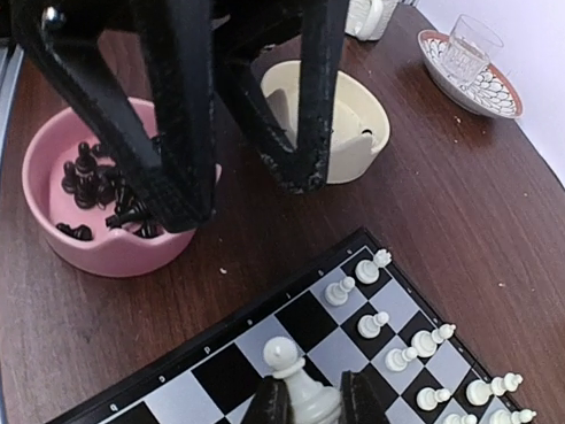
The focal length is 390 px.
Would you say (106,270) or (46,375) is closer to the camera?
(46,375)

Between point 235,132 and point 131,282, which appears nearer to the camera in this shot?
point 131,282

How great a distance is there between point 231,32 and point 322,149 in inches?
2.33

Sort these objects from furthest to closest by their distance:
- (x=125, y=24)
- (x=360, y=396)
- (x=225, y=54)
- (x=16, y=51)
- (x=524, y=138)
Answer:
(x=524, y=138) > (x=16, y=51) > (x=225, y=54) > (x=125, y=24) > (x=360, y=396)

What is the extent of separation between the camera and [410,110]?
0.458m

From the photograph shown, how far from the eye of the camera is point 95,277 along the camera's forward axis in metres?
0.228

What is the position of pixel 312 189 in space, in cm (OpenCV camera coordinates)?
(1.0, -0.8, 12.9)

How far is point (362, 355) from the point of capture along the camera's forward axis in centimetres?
23.9

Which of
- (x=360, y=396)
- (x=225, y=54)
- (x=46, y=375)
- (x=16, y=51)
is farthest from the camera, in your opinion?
(x=16, y=51)

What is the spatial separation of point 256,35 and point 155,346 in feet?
0.597

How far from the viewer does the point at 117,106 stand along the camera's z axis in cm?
8.8

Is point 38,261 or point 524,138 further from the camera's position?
point 524,138

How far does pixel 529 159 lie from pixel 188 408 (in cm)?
57.0

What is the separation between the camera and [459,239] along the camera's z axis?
355 millimetres

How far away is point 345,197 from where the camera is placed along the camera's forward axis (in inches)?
13.30

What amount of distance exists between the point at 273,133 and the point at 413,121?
14.32 inches

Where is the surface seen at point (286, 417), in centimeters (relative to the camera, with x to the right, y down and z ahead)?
(0.0, 4.7, 8.1)

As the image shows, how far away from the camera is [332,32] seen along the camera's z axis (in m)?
0.116

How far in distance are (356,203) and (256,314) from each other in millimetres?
149

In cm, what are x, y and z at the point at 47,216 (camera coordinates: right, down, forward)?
(-15.4, 0.5, 22.4)

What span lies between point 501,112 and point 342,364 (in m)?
0.500

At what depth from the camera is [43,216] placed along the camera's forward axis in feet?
0.645

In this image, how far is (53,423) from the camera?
0.160 meters
